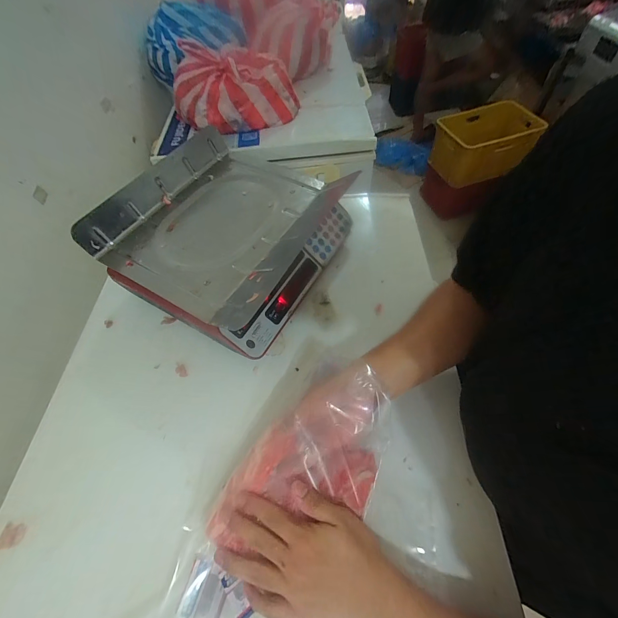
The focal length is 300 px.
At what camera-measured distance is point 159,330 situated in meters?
0.535

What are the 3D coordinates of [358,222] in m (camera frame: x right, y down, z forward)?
(0.105, -0.184, 0.636)

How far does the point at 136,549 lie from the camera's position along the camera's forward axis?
0.368 m

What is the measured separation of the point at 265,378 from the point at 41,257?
0.460 meters

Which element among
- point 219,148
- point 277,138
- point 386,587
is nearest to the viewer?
point 386,587

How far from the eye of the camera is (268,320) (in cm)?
48.1

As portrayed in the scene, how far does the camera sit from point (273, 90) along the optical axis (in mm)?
831

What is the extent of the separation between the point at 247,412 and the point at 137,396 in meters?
0.182

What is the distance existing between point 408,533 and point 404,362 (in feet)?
0.658

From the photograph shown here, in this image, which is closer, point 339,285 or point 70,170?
point 339,285

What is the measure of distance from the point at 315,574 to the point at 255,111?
978 millimetres

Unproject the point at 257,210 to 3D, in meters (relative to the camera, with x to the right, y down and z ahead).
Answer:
(-0.094, -0.177, 0.538)

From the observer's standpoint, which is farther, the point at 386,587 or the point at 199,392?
the point at 199,392

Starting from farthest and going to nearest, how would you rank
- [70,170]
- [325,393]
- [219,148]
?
[70,170] → [219,148] → [325,393]

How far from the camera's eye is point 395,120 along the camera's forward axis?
2354 millimetres

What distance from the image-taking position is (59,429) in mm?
451

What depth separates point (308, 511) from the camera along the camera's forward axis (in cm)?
32.3

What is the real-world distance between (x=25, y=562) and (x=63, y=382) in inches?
9.33

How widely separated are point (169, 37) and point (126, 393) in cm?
106.3

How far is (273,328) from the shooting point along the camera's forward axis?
1.586 ft

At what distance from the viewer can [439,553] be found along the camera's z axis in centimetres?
34.5

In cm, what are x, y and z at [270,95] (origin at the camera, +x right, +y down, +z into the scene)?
(-10.6, -59.3, 83.0)

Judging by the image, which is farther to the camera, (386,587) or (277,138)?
(277,138)
